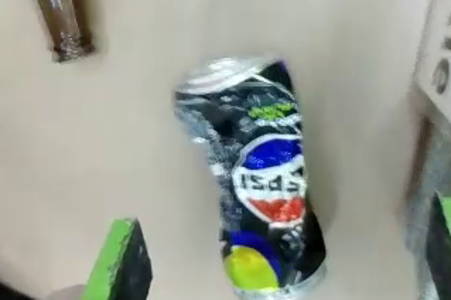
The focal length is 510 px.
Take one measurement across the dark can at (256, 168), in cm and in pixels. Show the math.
True size: about 13.4 cm
Opposite edges: (221, 58), (297, 295)
Size in the image = sqrt((297 - 221)^2 + (295 - 58)^2) = 249 px
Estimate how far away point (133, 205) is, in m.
0.33
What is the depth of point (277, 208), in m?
0.25
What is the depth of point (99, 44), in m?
0.31
